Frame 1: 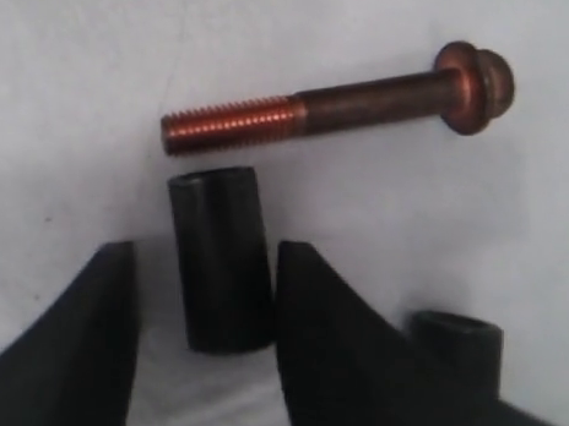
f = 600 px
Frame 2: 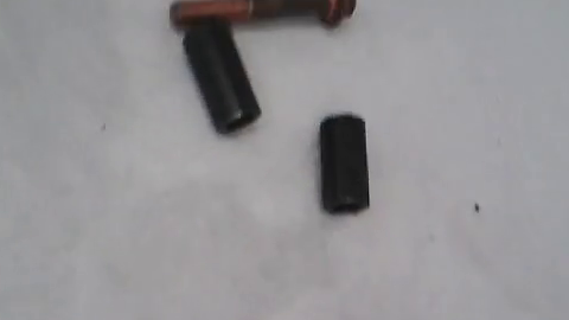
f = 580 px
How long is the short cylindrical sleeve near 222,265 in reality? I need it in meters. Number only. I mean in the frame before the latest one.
0.035
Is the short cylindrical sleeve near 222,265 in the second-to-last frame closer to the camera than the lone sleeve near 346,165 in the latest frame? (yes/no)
Yes
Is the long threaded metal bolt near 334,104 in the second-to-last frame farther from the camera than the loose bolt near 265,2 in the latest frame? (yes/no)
No
